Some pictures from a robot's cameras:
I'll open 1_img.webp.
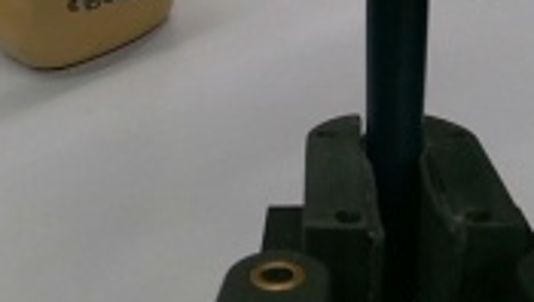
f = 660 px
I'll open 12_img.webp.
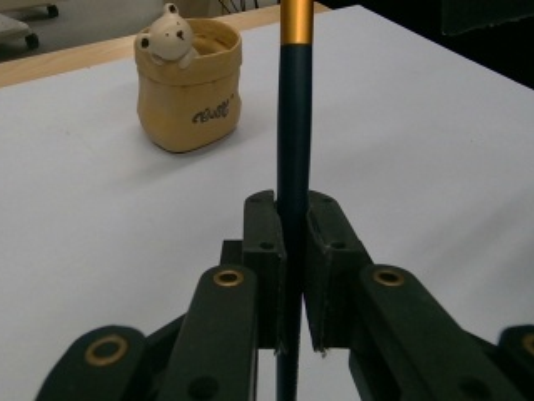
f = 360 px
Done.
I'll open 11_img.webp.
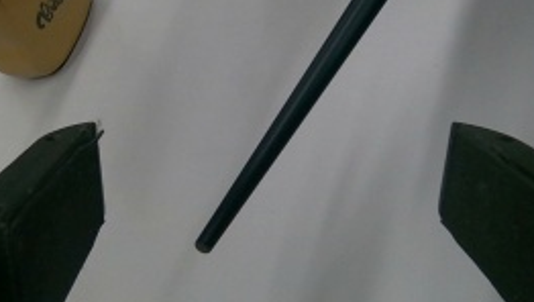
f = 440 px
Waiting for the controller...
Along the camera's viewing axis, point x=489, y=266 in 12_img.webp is 24.0 cm out.
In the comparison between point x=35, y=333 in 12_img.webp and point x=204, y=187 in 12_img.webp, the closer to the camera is point x=35, y=333 in 12_img.webp.
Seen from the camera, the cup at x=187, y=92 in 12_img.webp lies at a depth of 25.0 cm.
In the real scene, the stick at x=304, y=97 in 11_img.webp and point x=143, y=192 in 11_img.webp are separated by 12.9 cm, point to point.
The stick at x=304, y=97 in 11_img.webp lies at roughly 12.2 cm from the camera.
